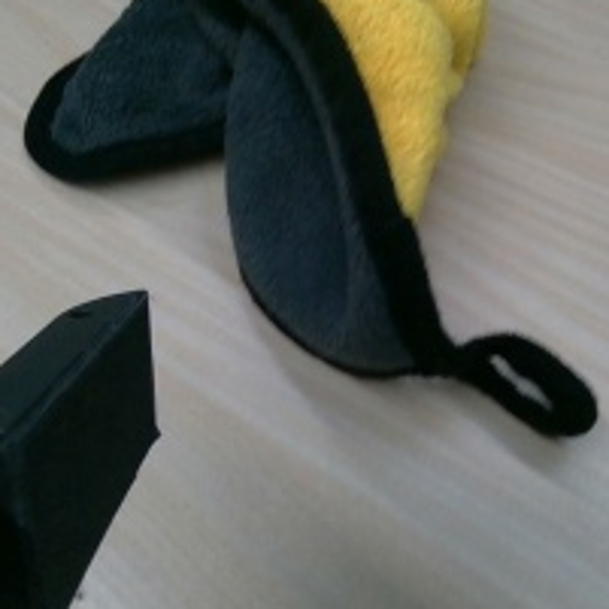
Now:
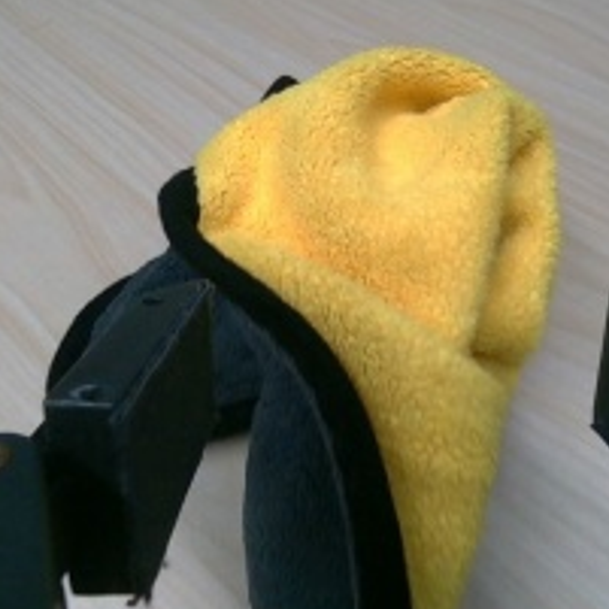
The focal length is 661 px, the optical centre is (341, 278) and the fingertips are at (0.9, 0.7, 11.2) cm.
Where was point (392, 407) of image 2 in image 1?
[356, 35]
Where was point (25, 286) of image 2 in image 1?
out of view
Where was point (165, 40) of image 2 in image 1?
out of view
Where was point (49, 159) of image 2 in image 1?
out of view
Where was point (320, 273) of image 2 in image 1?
out of view
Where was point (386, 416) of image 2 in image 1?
[353, 44]
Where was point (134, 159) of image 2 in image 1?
out of view
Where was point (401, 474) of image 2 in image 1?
[370, 87]
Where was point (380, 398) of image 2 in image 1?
[347, 28]
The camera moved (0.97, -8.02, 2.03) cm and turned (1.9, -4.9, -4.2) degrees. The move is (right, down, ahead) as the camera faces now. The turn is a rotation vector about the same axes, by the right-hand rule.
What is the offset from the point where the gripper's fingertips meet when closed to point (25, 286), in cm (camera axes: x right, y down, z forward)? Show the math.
In image 1: out of view, so can't triangulate
Depth ≈ 23.6 cm
Right of the camera = (x - centre x) * depth / focal length = (25 - 341) * 23.6 / 661 = -11.3 cm
Down from the camera = (y - centre y) * depth / focal length = (286 - 278) * 23.6 / 661 = 0.3 cm
From the fingertips = (right, down, depth) - fingertips = (-11.3, 0.3, 23.6) - (0.9, 0.7, 11.2) = (-12.2, -0.4, 12.4) cm
Is that point where the fingertips would close? no
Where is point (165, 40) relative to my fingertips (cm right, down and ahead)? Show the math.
In image 1: out of view, so can't triangulate
Depth ≈ 33.0 cm
Right of the camera = (x - centre x) * depth / focal length = (165 - 341) * 33.0 / 661 = -8.8 cm
Down from the camera = (y - centre y) * depth / focal length = (40 - 278) * 33.0 / 661 = -11.9 cm
From the fingertips = (right, down, depth) - fingertips = (-8.8, -11.9, 33.0) - (0.9, 0.7, 11.2) = (-9.7, -12.6, 21.8) cm
Is that point where the fingertips would close? no
